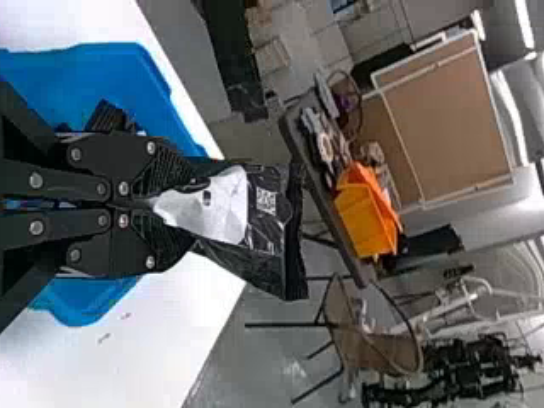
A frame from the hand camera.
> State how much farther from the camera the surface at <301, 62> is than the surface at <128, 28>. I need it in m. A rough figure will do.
about 2.8 m
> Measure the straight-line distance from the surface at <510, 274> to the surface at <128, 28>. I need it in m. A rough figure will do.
about 4.9 m
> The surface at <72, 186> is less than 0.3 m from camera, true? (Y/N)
Y
